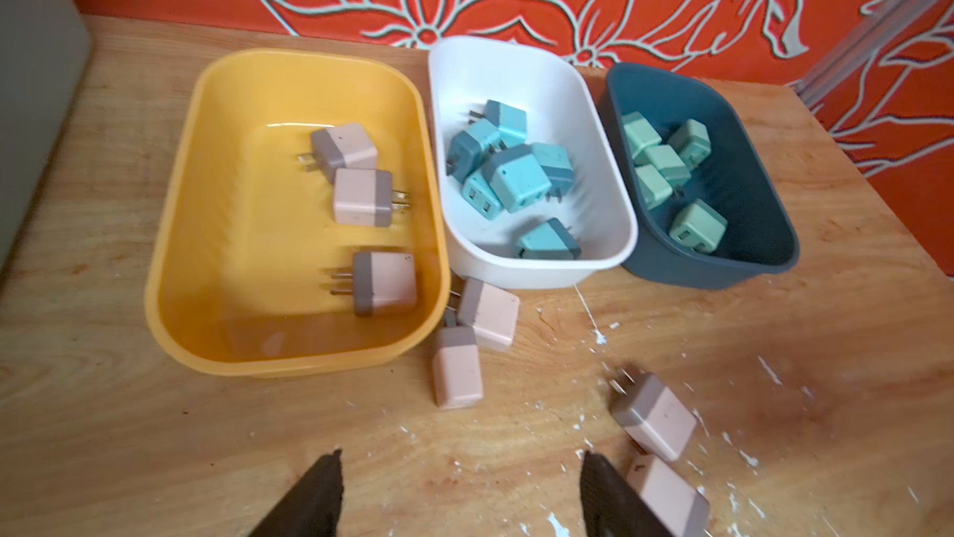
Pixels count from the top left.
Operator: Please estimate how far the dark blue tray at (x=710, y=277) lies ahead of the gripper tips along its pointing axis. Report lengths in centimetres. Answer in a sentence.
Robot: Measured along the approach axis, the fingertips are short of the dark blue tray at (x=710, y=277) by 21.5 cm.
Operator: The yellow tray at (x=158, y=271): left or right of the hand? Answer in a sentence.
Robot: In the photo, the yellow tray at (x=158, y=271) is found to the left of the gripper.
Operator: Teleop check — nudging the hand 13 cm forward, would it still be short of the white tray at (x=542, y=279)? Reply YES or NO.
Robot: YES
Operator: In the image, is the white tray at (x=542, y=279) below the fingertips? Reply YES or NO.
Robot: NO.
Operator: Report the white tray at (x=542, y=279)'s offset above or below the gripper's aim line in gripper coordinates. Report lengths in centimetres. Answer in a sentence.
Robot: In the gripper's own frame, the vertical correction needed to align with the white tray at (x=542, y=279) is 4.2 cm down.
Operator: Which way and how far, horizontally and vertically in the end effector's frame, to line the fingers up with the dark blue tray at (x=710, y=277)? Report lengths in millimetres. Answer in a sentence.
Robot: The alignment correction needed for the dark blue tray at (x=710, y=277) in the gripper's own frame is 226 mm right and 59 mm down.
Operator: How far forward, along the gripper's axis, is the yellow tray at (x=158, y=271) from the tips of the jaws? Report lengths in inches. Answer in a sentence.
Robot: Moving straight along its axis, the tool tip reaches the level of the yellow tray at (x=158, y=271) after 4.1 in.
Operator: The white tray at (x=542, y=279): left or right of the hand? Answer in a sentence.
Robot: With respect to the fingers, the white tray at (x=542, y=279) is located on the right.
